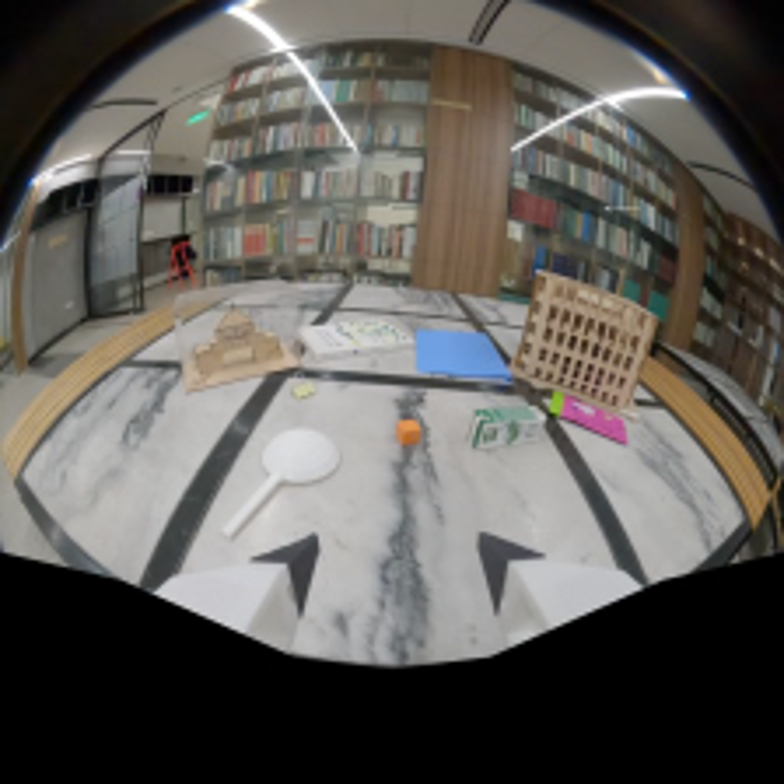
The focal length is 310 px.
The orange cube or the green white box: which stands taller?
The green white box is taller.
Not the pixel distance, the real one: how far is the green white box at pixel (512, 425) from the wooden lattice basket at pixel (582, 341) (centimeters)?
It comes to 36.0 cm.
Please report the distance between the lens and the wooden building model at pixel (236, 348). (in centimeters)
Somewhere near 62.1 cm.
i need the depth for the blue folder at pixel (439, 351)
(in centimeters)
80.4 cm from the camera.
